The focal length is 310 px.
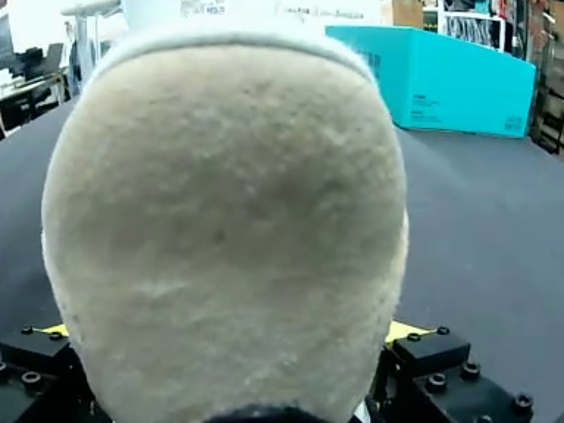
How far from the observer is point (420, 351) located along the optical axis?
0.07 metres

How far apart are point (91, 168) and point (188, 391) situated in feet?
0.14

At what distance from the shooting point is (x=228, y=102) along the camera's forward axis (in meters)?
0.04

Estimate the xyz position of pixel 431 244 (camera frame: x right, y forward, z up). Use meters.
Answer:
(0.099, 0.187, -0.022)

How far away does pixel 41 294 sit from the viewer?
0.13m

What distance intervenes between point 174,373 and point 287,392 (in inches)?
0.80

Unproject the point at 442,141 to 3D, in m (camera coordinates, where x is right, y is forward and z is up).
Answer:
(0.214, 0.361, 0.088)

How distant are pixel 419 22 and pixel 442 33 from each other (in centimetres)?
132.8

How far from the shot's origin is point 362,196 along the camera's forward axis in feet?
0.16

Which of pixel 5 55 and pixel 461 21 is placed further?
pixel 461 21

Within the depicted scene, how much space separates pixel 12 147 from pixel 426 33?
2.048 ft

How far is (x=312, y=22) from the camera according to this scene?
350.5 centimetres

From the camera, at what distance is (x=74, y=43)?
1481 mm

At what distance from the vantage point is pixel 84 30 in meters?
1.43

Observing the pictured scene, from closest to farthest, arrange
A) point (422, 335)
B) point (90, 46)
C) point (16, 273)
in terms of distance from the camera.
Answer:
1. point (422, 335)
2. point (16, 273)
3. point (90, 46)

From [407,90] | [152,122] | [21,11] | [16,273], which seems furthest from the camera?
[21,11]

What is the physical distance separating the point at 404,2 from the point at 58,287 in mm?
2978

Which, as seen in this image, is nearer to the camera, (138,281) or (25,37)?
(138,281)

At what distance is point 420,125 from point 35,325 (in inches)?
18.19

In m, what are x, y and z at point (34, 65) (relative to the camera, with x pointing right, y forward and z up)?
(-2.235, 1.931, 1.375)

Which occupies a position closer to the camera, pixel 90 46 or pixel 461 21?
pixel 90 46

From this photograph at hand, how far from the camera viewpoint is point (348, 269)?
0.168 feet

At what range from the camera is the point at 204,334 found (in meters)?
0.04
